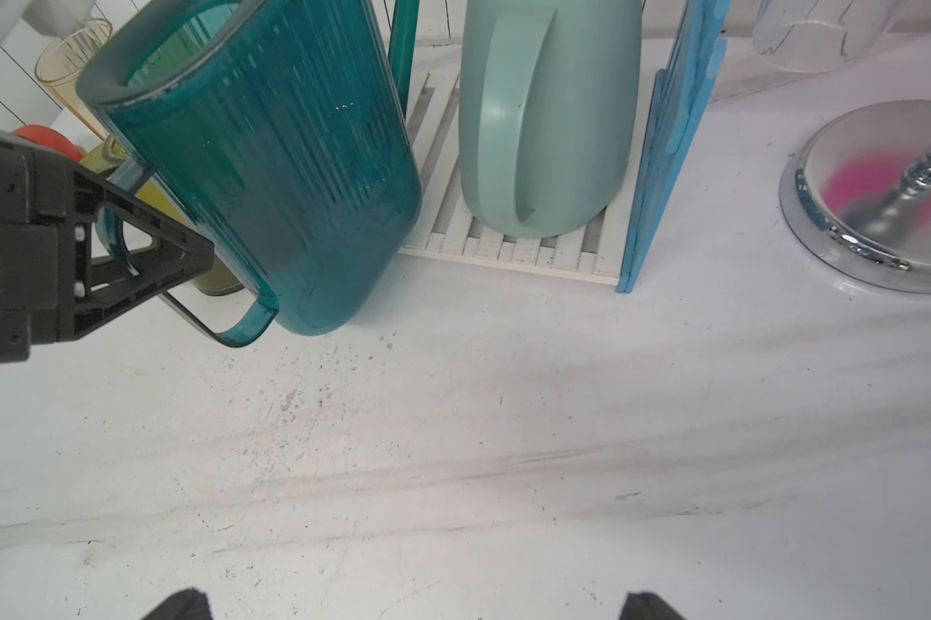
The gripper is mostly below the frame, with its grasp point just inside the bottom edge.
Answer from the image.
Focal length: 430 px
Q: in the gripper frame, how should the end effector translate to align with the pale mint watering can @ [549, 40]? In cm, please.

right: 6.6, up: 13.2

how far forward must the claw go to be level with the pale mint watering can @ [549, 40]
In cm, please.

21.4

